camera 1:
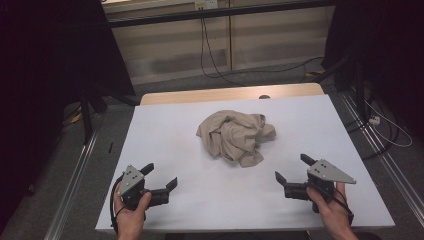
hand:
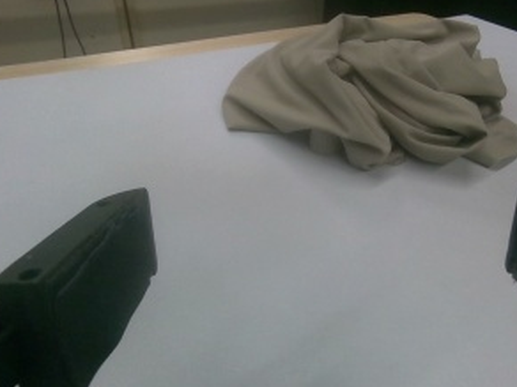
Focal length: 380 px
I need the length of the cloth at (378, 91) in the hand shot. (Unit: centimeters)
22.4 centimeters
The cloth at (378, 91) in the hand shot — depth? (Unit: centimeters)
29.0 centimeters
